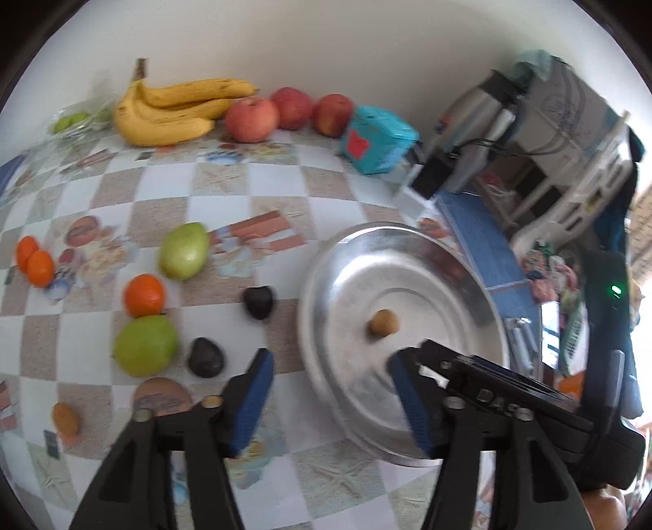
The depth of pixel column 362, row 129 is 0.288 m.
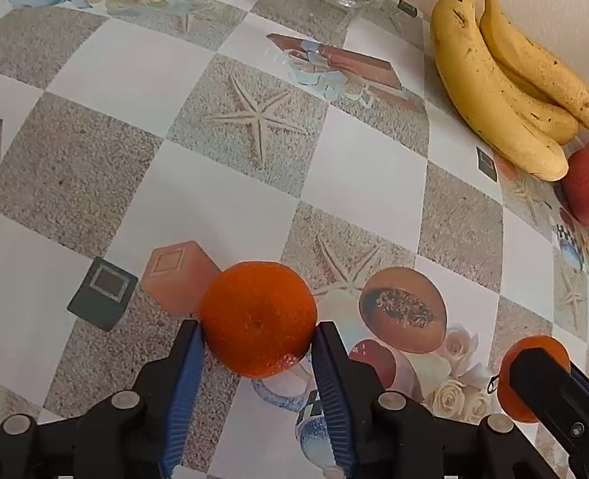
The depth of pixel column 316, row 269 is 0.157 m.
